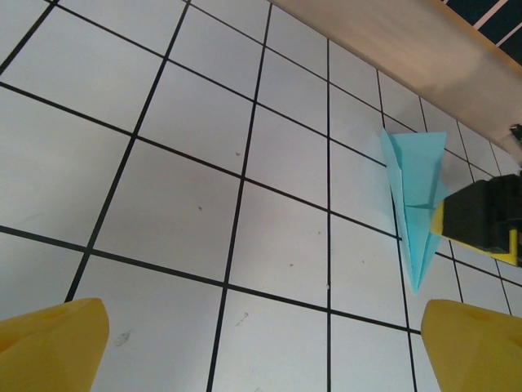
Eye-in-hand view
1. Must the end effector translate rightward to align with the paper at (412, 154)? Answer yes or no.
yes
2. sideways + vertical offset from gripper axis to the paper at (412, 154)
right: 0.198 m / down: 0.065 m
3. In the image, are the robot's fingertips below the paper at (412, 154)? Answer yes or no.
yes
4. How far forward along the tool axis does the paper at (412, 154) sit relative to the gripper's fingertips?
about 0.337 m
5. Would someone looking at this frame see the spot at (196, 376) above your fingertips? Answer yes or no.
no
